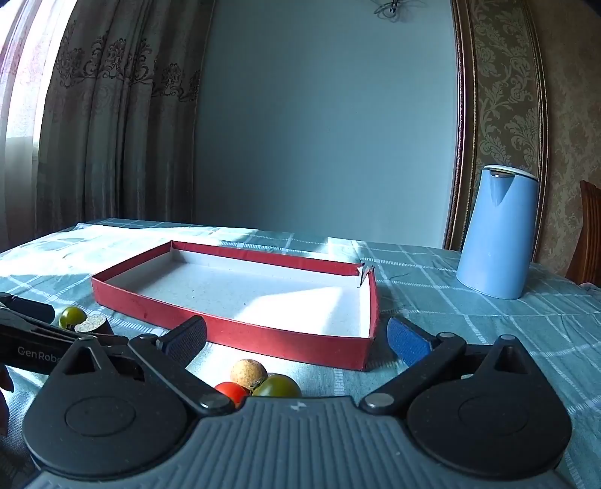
Q: the depth at the spot at (201, 219)?
A: 1397 millimetres
Q: Looking at this photo, what's the depth of the spot at (431, 214)?
A: 1033 millimetres
Q: Please give distance of the spot at (201, 219) from the spot at (458, 180).
A: 1203 millimetres
